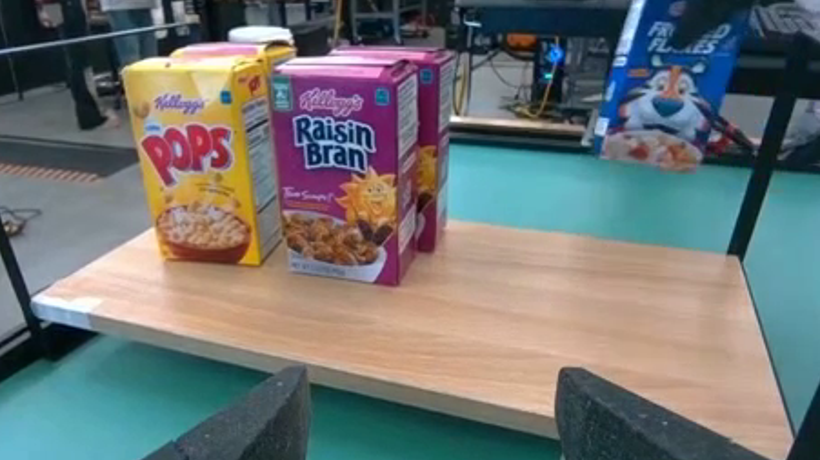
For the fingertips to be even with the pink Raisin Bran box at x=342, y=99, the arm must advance 22.4 cm.
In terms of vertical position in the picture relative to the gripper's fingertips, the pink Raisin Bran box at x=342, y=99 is further up.
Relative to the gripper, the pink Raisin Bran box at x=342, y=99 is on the left.
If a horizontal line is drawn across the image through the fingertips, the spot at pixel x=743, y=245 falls above it.
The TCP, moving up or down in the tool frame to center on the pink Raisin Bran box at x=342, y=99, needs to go 4.4 cm up.
